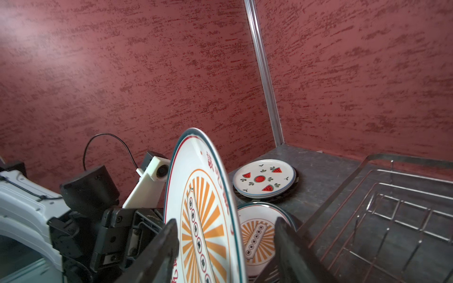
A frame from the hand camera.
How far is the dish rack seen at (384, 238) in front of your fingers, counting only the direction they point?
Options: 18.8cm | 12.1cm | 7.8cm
12.1cm

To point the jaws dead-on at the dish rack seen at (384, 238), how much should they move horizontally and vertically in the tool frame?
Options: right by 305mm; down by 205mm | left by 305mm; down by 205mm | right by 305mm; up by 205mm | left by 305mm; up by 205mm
right by 305mm; down by 205mm

